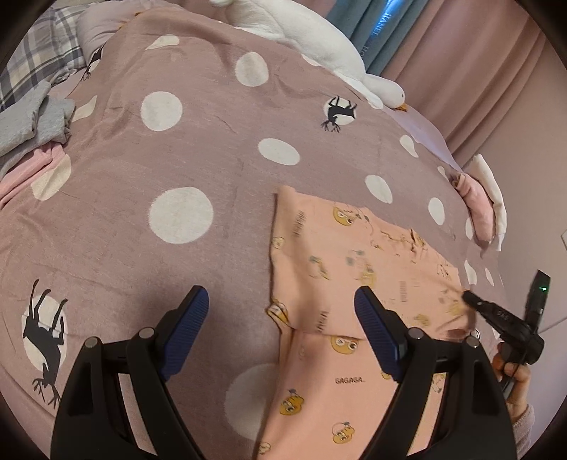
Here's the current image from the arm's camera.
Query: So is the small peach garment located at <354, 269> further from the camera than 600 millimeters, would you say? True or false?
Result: False.
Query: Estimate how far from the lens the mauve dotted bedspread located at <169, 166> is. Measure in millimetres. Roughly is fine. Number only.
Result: 222
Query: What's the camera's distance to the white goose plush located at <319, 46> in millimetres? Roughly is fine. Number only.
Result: 382
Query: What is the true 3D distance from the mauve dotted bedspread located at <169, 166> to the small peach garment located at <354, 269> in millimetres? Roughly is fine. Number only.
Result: 249
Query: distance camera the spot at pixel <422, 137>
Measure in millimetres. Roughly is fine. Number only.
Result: 668
